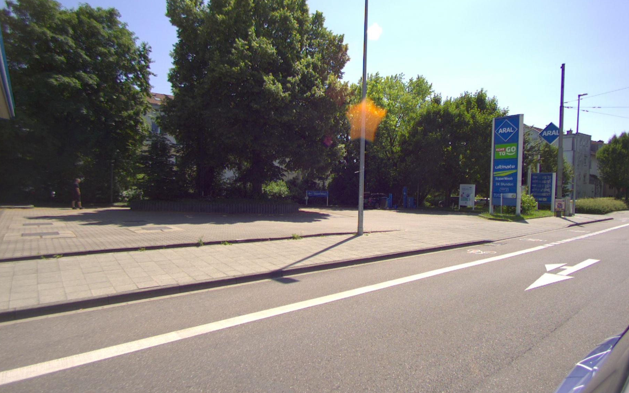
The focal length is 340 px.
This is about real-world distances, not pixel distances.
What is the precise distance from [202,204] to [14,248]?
46.5 feet

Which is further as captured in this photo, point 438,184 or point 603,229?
point 438,184

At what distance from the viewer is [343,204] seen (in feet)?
128

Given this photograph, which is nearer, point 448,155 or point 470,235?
point 470,235

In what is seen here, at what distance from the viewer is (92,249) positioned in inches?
314

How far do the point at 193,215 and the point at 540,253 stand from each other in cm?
1651

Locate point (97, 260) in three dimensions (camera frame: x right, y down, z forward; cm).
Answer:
(-413, 117, 650)

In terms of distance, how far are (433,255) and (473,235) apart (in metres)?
5.19

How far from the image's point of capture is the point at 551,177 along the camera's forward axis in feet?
97.9

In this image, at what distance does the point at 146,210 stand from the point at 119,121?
865 cm

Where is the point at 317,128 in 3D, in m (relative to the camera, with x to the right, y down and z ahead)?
(0.19, -3.98, 20.73)

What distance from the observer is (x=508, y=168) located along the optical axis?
79.3ft

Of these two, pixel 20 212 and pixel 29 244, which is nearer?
pixel 29 244

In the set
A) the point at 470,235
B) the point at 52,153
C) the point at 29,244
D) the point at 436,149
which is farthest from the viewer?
the point at 436,149

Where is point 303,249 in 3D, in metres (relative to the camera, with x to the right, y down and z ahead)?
(-0.28, 1.29, 8.75)

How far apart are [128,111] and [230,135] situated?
1178 centimetres

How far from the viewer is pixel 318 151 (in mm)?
22651

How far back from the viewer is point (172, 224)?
1401cm

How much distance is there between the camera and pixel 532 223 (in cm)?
1967

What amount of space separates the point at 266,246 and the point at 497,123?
22320 mm

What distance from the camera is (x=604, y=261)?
27.7 ft

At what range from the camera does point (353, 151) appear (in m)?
42.9

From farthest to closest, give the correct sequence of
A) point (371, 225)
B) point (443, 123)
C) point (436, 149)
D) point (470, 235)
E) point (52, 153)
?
point (436, 149) → point (443, 123) → point (52, 153) → point (371, 225) → point (470, 235)
